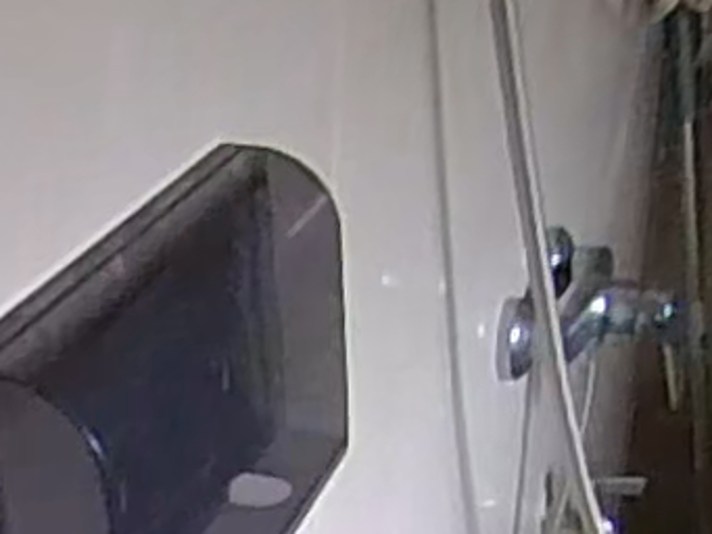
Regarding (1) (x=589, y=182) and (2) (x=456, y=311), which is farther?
(1) (x=589, y=182)

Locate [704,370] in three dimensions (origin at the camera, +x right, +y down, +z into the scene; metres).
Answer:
(0.491, 0.147, 2.011)

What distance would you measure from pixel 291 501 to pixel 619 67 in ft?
4.42

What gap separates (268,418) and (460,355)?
0.42 m

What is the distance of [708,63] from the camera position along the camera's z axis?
1838 millimetres

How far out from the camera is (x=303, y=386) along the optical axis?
1.792 ft

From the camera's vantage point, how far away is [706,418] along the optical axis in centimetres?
200.7

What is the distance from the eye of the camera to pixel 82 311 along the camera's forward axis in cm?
41.3

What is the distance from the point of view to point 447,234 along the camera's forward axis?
2.863ft

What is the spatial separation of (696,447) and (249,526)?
1.60m

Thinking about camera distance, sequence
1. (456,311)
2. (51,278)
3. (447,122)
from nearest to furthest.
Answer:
(51,278) → (447,122) → (456,311)

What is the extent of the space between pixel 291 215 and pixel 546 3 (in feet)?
3.52

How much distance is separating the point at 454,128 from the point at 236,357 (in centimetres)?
34.2

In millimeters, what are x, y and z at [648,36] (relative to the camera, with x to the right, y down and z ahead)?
(350, -276, 1744)

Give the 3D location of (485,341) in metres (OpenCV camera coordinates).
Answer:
(0.094, 0.054, 1.031)

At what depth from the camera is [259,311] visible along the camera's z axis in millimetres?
539

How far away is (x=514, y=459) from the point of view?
1.17 metres

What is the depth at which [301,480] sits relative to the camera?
1.748 feet

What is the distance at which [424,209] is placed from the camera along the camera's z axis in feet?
2.81

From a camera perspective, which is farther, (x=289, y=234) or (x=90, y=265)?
(x=289, y=234)

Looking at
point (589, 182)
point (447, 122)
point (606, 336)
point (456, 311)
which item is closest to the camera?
point (447, 122)

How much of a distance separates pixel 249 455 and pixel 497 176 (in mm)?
392

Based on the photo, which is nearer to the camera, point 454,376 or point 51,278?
point 51,278
